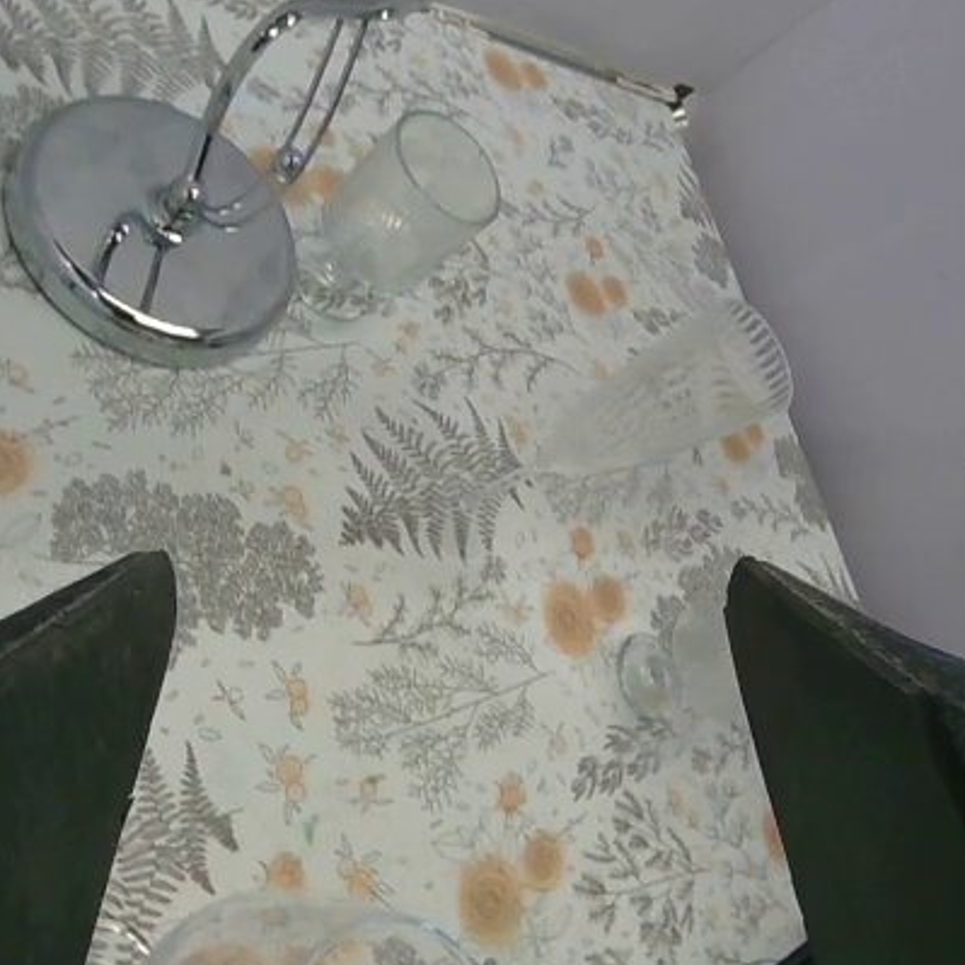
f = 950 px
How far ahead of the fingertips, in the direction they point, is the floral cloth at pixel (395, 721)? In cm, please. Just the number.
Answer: 11.9
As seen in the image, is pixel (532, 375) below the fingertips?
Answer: no
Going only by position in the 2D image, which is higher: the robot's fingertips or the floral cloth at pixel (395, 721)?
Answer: the robot's fingertips
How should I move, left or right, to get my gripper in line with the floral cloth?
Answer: left
